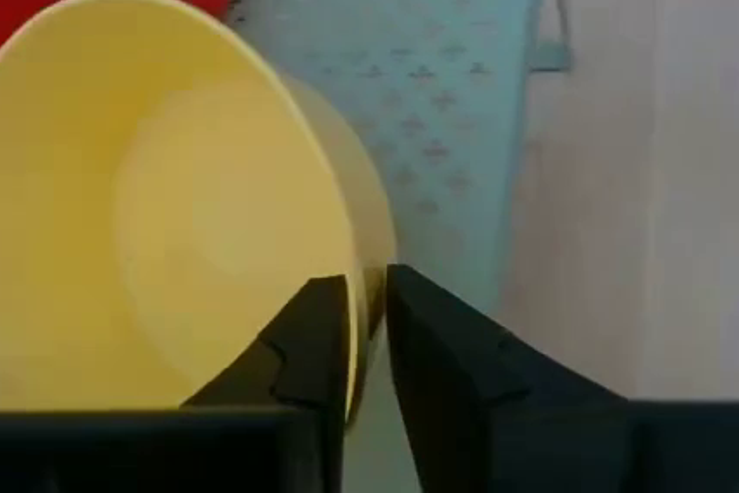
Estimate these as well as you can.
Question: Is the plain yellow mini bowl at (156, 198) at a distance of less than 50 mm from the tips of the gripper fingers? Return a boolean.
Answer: false

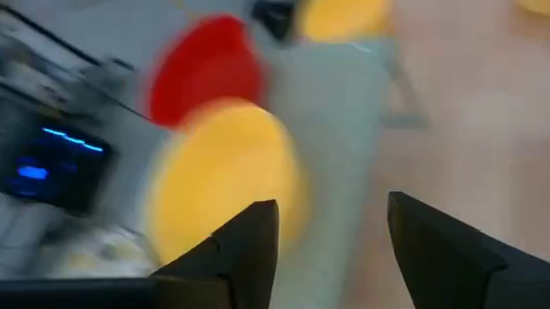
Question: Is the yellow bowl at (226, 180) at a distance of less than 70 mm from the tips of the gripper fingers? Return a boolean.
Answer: false

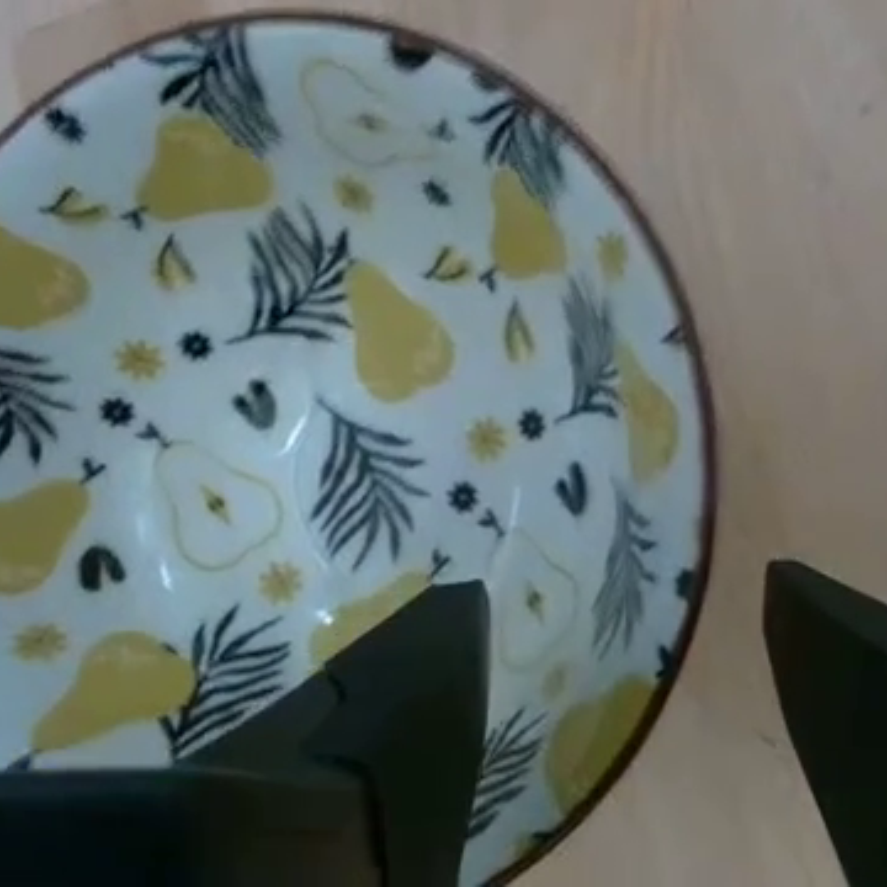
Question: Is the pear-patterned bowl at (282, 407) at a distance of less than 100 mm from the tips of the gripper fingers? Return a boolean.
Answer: true

